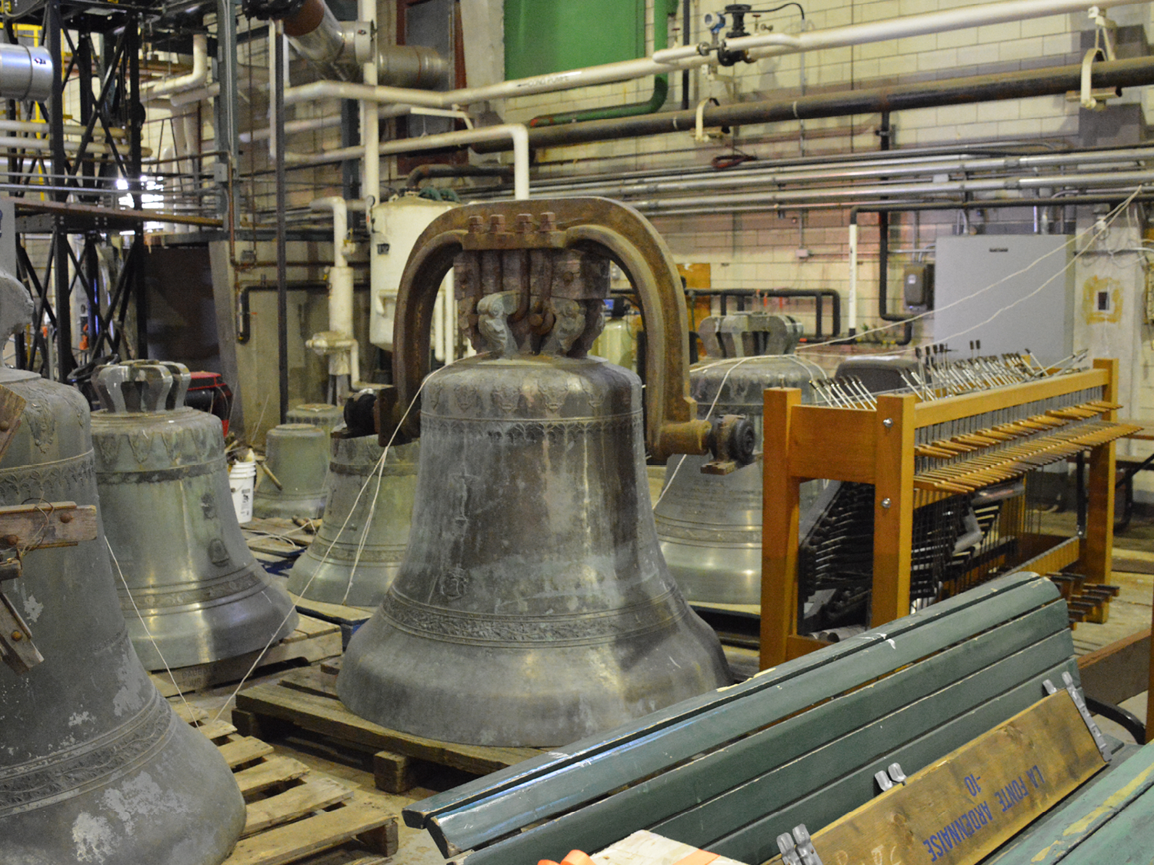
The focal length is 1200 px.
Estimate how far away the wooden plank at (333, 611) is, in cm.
573.0
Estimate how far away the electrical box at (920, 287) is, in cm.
935.2
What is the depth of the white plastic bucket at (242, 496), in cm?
777.0
